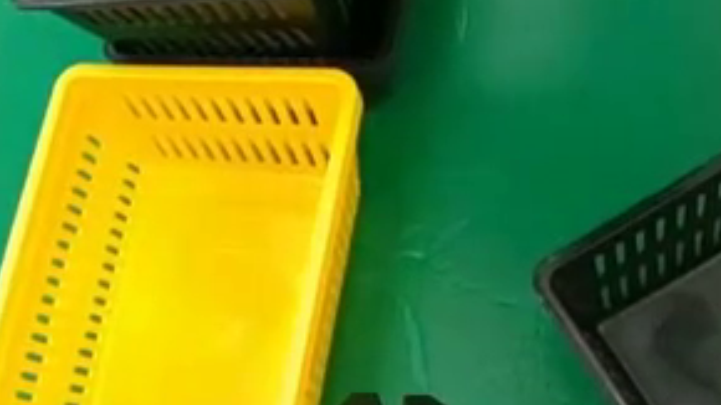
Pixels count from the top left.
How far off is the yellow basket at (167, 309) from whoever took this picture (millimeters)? It's 313mm away.
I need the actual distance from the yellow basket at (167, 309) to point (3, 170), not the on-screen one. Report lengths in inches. Around 4.6in, point to point.
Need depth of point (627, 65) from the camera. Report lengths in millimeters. Its depth is about 317mm.
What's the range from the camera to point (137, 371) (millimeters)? Around 305mm.
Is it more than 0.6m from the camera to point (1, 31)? no
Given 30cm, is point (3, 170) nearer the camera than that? no
